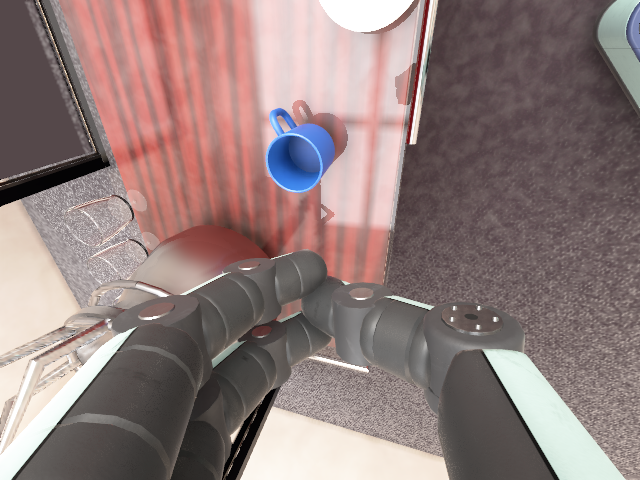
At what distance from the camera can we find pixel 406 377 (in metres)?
0.100

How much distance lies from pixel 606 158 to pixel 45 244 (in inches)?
129.81

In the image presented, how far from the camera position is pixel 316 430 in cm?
240.2

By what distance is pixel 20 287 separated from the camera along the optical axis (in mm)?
2203

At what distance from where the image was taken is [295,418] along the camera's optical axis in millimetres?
2481

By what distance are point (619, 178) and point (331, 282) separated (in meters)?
1.425

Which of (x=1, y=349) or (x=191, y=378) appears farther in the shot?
(x=1, y=349)

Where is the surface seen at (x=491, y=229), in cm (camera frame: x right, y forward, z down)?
(72.0, 130.2, -4.4)

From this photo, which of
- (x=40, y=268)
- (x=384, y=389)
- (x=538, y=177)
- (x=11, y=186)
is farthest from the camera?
(x=40, y=268)

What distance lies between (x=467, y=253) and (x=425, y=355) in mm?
1439

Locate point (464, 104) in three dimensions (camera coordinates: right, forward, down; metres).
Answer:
(0.514, 1.104, -0.482)

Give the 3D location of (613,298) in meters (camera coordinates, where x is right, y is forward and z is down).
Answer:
(1.232, 1.302, 0.246)

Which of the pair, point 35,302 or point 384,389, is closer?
point 384,389

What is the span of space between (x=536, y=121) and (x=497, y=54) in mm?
265

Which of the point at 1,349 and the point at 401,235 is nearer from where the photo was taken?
the point at 401,235

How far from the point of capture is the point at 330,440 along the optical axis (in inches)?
92.11

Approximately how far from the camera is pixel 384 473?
215.6 cm

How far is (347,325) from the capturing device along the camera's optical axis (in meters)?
0.115

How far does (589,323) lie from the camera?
54.72 inches

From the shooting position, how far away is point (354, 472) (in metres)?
2.162

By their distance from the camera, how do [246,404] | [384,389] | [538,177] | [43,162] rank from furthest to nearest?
1. [384,389]
2. [43,162]
3. [538,177]
4. [246,404]

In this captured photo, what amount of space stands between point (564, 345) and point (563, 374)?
0.206 meters

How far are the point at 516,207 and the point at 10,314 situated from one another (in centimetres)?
315.6
